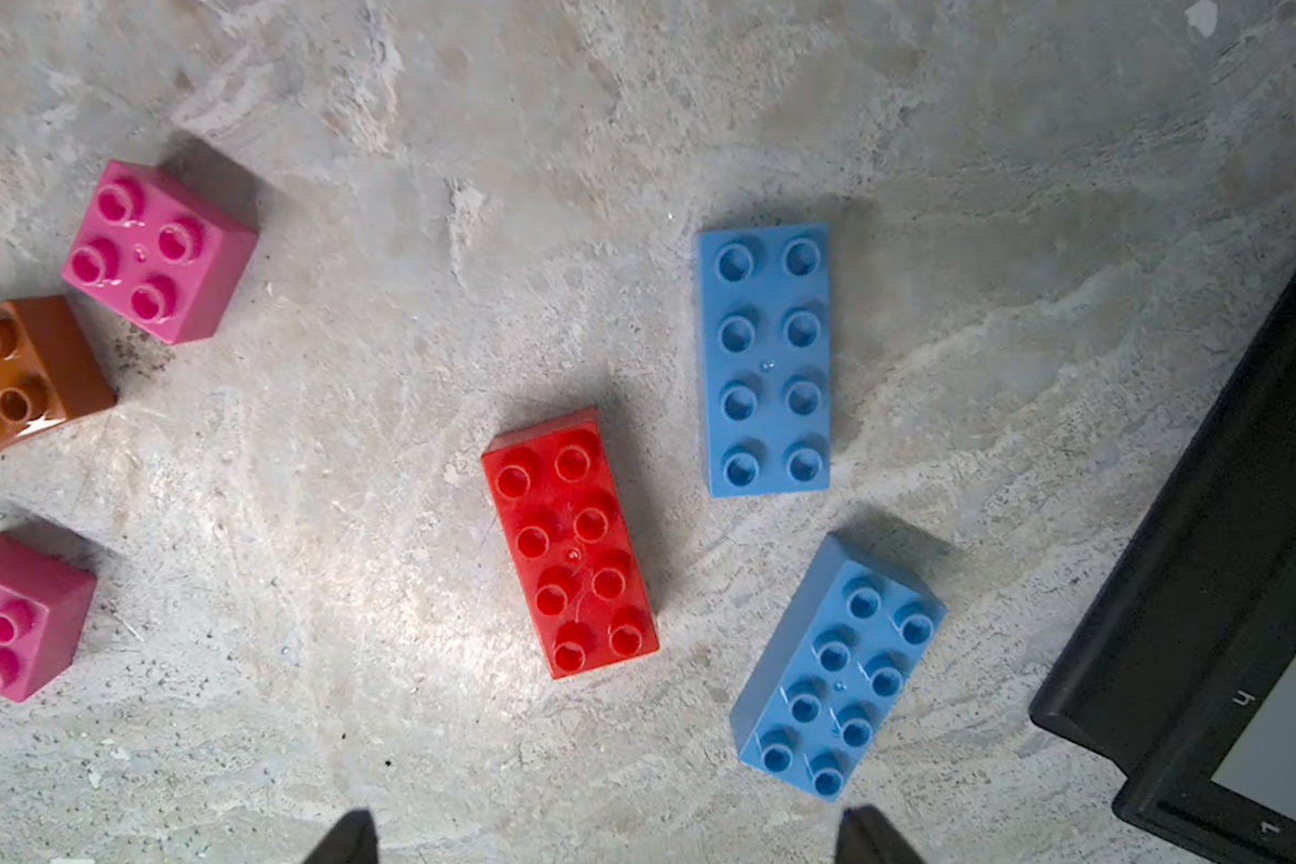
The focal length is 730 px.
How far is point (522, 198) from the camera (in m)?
0.19
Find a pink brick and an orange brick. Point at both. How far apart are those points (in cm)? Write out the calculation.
Pink brick: at (160, 254), depth ≈ 17.5 cm
Orange brick: at (9, 371), depth ≈ 18.6 cm
Offset in the image plane ≈ 5.2 cm
Depth offset = 18.6 - 17.5 = 1.1 cm
Total distance = √(offset in the image plane² + depth offset²) = √(5.2² + 1.1²) = 5.3 cm
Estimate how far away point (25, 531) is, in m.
0.21
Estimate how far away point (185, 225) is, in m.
0.17
